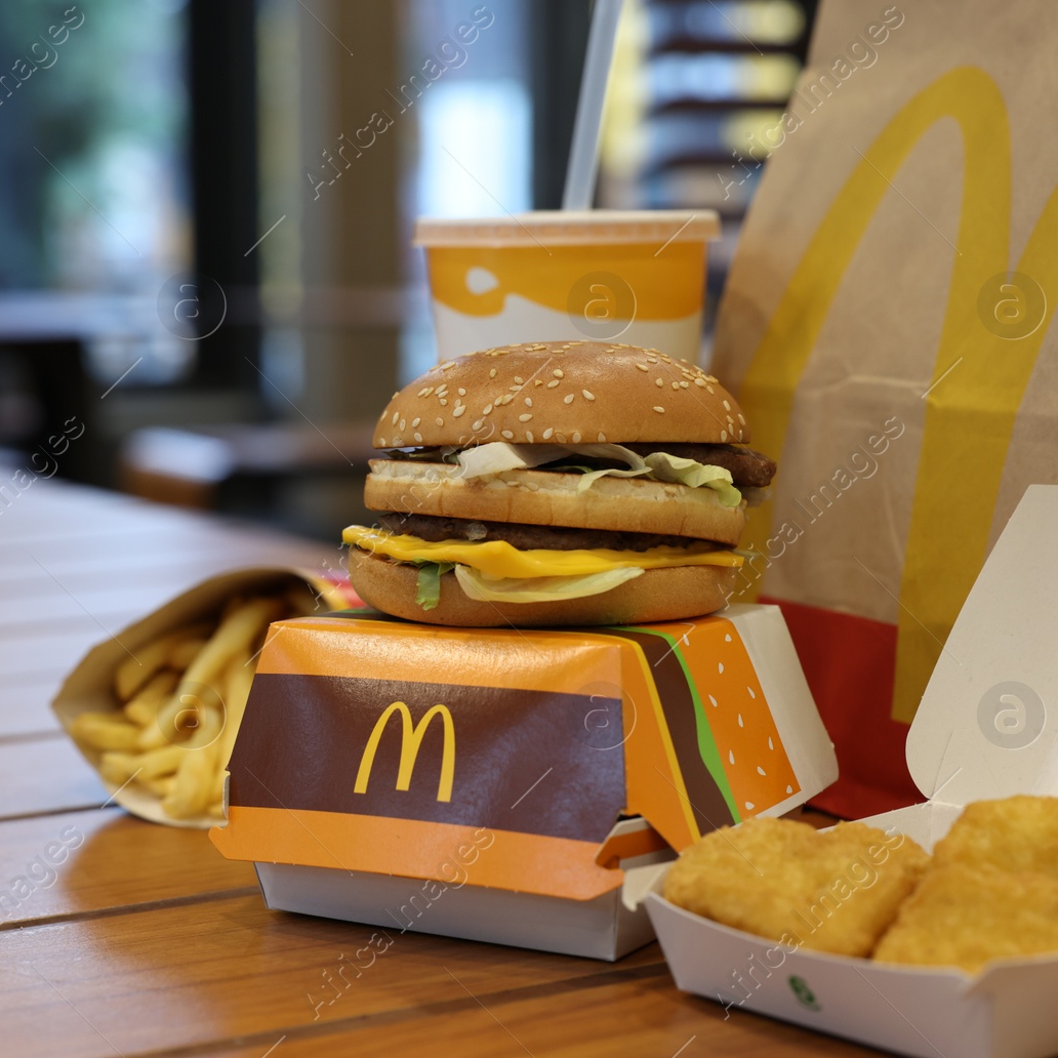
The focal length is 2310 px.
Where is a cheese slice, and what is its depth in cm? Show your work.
Position in the image: (530, 560)
Edge pixels: (339, 537), (740, 563)
Apparent size = √((740 - 339)² + (563 - 537)²) = 402 px
Real size ≈ 9.8 cm
Distance from the camera = focal length × real size / apparent size = 2310 × 9.8 / 402 = 56.3 cm
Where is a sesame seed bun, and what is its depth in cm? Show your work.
Position in the image: (584, 611)
Edge pixels: (358, 595), (725, 601)
Apparent size = √((725 - 358)² + (601 - 595)²) = 367 px
Real size ≈ 9.1 cm
Distance from the camera = focal length × real size / apparent size = 2310 × 9.1 / 367 = 57.3 cm
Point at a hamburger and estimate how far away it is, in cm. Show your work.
Position in the image: (557, 491)
Edge pixels: (347, 530), (773, 464)
Apparent size = √((773 - 347)² + (530 - 464)²) = 431 px
Real size ≈ 10.8 cm
Distance from the camera = focal length × real size / apparent size = 2310 × 10.8 / 431 = 57.9 cm
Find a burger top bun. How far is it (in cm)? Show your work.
Position in the image: (561, 399)
Edge pixels: (388, 406), (732, 396)
Apparent size = √((732 - 388)² + (406 - 396)²) = 344 px
Real size ≈ 8.7 cm
Distance from the camera = focal length × real size / apparent size = 2310 × 8.7 / 344 = 58.4 cm
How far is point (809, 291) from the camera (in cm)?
67.3
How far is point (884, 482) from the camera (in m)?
0.640
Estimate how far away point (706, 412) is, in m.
0.587
